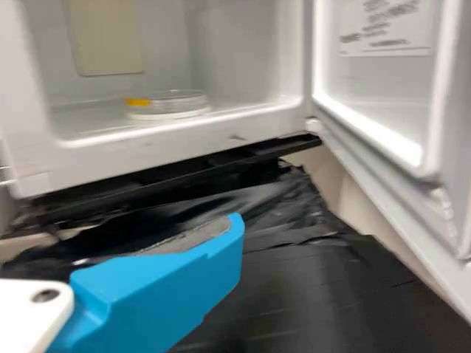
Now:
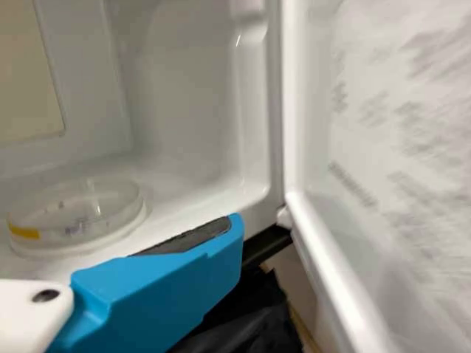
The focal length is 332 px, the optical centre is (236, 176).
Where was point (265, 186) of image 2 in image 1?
[298, 97]
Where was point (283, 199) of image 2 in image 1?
[312, 107]
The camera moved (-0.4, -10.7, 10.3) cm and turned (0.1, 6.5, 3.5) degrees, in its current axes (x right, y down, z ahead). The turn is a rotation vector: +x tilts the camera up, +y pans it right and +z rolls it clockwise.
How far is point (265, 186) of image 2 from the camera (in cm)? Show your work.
Same point in image 1: (298, 97)
Lens distortion: small
Corrected for the turn = (298, 97) rotated by (-0.1, -6.5, -3.5) degrees = (255, 96)
Disparity in y = 96 - 186 = -90 px
Pixels from centre = 96 - 176 = -80 px
Depth = (focal length * move down - pixels from centre * move ahead) / disparity = (332 * (-10.7) - (-80) * 10.3) / (-90) = (-3552.4 - (-824)) / (-90) = -2728.4 / (-90) = 30.3 cm
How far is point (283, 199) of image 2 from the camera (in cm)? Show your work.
Same point in image 1: (312, 107)
Lens distortion: small
Corrected for the turn = (312, 107) rotated by (-0.1, -6.5, -3.5) degrees = (269, 106)
Disparity in y = 106 - 199 = -93 px
Pixels from centre = 106 - 176 = -70 px
Depth = (focal length * move down - pixels from centre * move ahead) / disparity = (332 * (-10.7) - (-70) * 10.3) / (-93) = (-3552.4 - (-721)) / (-93) = -2831.4 / (-93) = 30.4 cm
